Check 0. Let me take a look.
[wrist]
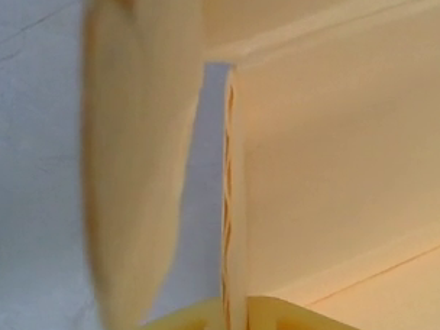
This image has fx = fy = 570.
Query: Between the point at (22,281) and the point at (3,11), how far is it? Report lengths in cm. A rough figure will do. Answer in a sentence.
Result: The estimated distance from the point at (22,281) to the point at (3,11) is 10 centimetres.
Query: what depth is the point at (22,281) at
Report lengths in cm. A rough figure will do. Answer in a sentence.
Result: In this image, the depth of the point at (22,281) is roughly 19 centimetres.
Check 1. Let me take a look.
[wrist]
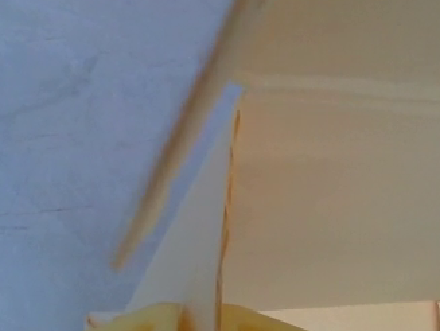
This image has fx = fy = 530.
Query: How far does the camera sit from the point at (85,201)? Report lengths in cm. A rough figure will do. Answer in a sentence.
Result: From where the picture was taken, the point at (85,201) is about 24 centimetres away.
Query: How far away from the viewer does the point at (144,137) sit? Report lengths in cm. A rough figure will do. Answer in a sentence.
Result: The z-distance from the camera to the point at (144,137) is 26 centimetres.
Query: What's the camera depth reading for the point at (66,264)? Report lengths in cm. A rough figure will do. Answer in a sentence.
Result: The range from the camera to the point at (66,264) is 23 centimetres.
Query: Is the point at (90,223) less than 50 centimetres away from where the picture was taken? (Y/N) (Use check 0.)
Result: Y
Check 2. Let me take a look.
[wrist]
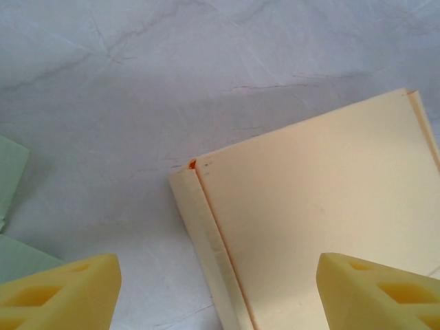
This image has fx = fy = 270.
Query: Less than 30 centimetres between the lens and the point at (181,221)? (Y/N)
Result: Y
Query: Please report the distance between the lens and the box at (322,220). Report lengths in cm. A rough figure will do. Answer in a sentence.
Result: The estimated depth of the box at (322,220) from the camera is 13 centimetres.
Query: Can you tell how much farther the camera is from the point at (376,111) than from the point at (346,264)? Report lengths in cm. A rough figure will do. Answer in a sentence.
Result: With the point at (346,264) set to zero depth, the point at (376,111) sits at 7 centimetres.
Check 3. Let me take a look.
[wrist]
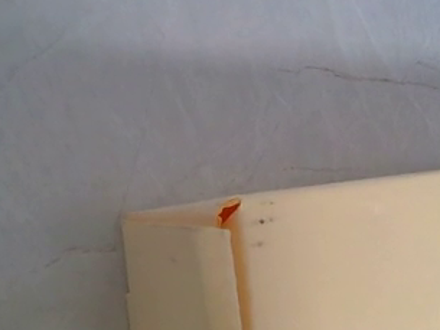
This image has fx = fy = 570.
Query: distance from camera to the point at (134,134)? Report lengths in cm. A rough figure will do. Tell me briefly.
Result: The depth at the point at (134,134) is 13 centimetres.
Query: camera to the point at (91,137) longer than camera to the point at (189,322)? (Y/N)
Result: Y
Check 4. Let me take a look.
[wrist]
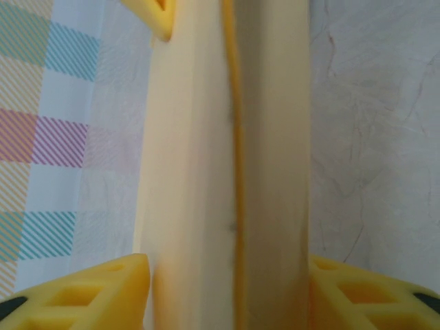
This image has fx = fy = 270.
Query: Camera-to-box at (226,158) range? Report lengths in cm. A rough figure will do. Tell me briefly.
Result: The depth of the box at (226,158) is 7 centimetres.
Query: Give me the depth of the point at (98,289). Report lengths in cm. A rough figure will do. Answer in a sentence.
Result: The camera is separated from the point at (98,289) by 7 centimetres.
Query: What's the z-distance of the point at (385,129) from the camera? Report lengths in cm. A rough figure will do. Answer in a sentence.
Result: Measured from the camera, the point at (385,129) is 14 centimetres away.
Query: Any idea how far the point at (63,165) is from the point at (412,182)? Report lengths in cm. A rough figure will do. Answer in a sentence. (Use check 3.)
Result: Measured in 3D, the distance from the point at (63,165) to the point at (412,182) is 7 centimetres.
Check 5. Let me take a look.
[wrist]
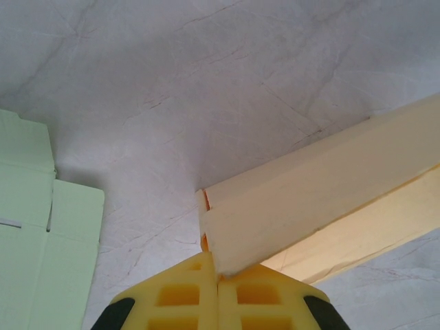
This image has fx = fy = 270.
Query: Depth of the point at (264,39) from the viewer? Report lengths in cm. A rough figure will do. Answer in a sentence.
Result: The camera sees the point at (264,39) at a depth of 20 centimetres.
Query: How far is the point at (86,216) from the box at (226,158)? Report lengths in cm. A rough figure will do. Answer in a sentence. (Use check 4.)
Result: Measured point to point, the point at (86,216) and the box at (226,158) are 46 centimetres apart.
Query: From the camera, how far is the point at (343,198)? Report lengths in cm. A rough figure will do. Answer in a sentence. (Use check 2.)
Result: Along the camera's viewing axis, the point at (343,198) is 13 centimetres out.
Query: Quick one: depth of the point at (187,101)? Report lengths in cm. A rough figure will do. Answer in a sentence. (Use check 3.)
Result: The z-distance from the camera to the point at (187,101) is 13 centimetres.
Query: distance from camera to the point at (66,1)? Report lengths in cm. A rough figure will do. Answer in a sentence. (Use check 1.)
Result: The estimated depth of the point at (66,1) from the camera is 27 centimetres.
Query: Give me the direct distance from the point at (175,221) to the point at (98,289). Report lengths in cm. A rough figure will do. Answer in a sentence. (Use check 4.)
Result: The straight-line distance between the point at (175,221) and the point at (98,289) is 3 centimetres.
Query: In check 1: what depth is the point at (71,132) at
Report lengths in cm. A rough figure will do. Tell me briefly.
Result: The depth at the point at (71,132) is 25 centimetres.
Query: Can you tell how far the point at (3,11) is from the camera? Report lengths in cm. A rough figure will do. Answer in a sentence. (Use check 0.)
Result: From where the picture was taken, the point at (3,11) is about 20 centimetres away.
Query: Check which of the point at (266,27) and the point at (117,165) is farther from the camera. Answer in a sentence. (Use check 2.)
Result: Depth comparison of the point at (266,27) and the point at (117,165): the farther is the point at (266,27).
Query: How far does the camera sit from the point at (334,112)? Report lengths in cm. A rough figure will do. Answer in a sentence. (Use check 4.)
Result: The estimated depth of the point at (334,112) from the camera is 16 centimetres.
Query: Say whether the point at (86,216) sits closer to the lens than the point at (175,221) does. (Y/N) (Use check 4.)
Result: N
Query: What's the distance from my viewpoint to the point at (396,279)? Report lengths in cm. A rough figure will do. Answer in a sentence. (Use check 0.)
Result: Looking through the camera, the point at (396,279) is about 19 centimetres away.
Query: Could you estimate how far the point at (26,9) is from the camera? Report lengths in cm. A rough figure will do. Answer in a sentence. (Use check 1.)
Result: Seen from the camera, the point at (26,9) lies at a depth of 27 centimetres.
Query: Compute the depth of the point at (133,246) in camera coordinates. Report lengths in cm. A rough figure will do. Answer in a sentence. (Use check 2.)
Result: Relative to the camera, the point at (133,246) sits at a depth of 14 centimetres.
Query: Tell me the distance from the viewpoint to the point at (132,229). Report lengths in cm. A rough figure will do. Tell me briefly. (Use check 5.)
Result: The point at (132,229) is at a depth of 20 centimetres.
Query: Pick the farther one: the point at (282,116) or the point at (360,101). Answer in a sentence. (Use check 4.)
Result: Between the point at (282,116) and the point at (360,101), the more distant from the lens is the point at (360,101).
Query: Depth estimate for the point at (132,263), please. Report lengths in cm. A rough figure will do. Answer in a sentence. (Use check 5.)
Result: The point at (132,263) has a depth from the camera of 21 centimetres.
